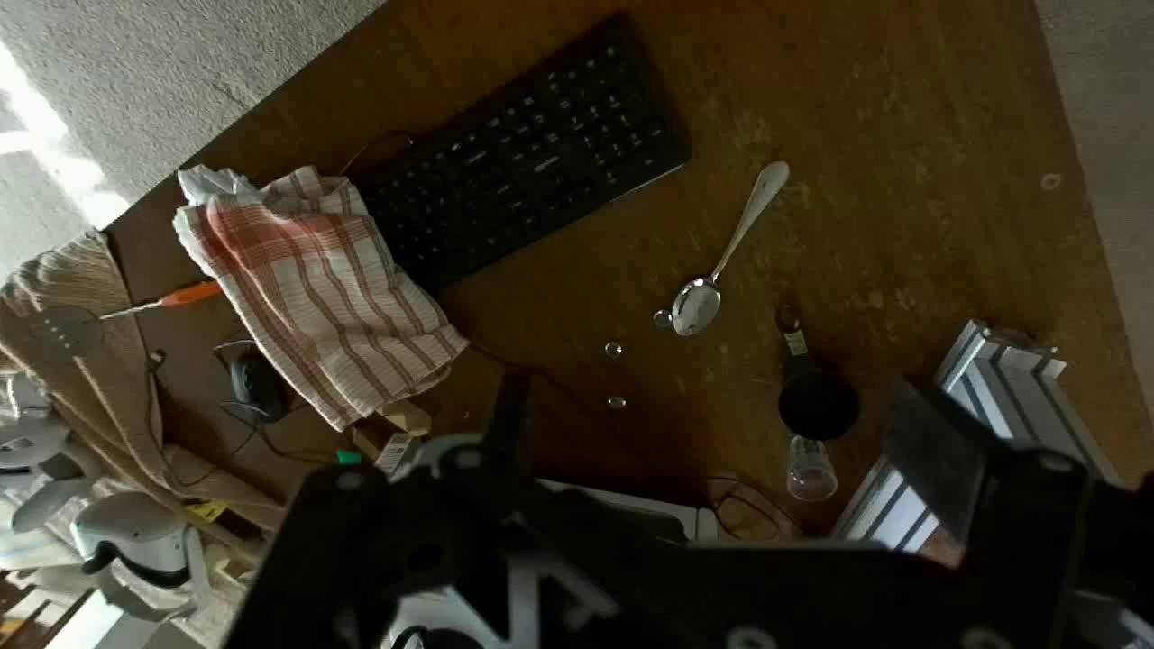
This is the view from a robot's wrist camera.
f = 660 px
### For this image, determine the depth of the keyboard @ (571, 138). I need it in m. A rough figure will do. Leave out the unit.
0.59

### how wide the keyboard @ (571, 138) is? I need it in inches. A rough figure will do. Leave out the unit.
5

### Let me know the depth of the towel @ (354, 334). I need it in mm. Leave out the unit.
696

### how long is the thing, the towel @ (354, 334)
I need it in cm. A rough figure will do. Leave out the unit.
28

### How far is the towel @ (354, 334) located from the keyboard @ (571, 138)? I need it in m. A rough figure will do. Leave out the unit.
0.31

